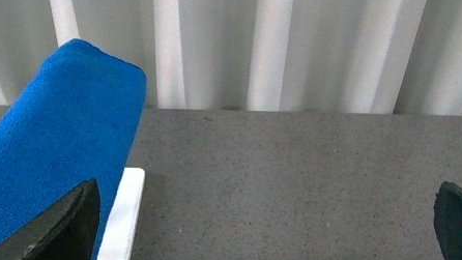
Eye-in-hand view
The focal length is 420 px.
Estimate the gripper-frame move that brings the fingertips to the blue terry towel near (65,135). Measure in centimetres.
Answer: 13 centimetres left, 11 centimetres down and 19 centimetres forward
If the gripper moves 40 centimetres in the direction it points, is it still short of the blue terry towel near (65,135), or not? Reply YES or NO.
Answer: NO
